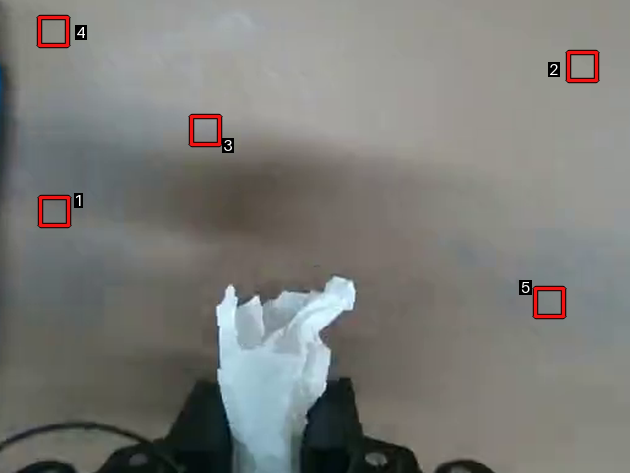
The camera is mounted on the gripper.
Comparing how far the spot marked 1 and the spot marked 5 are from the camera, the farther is the spot marked 5.
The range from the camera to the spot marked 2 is 0.195 meters.
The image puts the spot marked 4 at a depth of 0.170 meters.
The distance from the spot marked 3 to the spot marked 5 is 0.168 meters.
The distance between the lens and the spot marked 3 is 0.183 meters.
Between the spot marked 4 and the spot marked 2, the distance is 0.204 meters.
